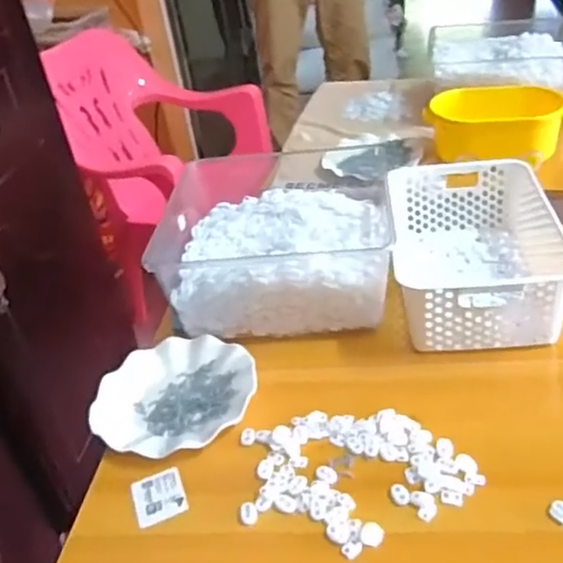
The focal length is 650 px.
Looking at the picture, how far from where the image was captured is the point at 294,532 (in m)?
0.610

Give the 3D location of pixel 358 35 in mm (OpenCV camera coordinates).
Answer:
(246, -776, 2023)

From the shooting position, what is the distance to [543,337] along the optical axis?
0.743 meters

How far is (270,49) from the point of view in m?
2.015

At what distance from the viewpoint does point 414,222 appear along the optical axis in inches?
38.60

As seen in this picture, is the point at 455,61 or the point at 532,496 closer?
the point at 532,496

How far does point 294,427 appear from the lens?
708mm

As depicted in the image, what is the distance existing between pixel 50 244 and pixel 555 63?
984 mm

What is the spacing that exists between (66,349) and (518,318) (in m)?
0.733

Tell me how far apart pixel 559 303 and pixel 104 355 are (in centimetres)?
79.3

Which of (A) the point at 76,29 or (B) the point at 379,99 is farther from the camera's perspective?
(A) the point at 76,29

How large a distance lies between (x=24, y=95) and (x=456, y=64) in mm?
803

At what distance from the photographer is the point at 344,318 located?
0.809 metres

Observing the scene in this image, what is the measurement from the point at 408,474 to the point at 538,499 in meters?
0.124

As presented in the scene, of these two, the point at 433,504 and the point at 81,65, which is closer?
the point at 433,504

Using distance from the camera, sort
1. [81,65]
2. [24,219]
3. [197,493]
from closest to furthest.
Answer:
[197,493]
[24,219]
[81,65]

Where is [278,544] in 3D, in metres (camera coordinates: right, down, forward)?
(-0.001, 0.242, 0.604)

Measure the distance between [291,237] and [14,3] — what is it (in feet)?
1.843

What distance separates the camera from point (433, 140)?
120.3cm

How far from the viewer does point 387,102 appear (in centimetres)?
145.2

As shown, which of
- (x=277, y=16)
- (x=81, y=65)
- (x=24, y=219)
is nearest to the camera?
(x=24, y=219)

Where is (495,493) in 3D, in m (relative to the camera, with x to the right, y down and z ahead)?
(0.205, 0.203, 0.610)

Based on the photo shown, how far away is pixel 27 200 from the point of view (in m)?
1.018
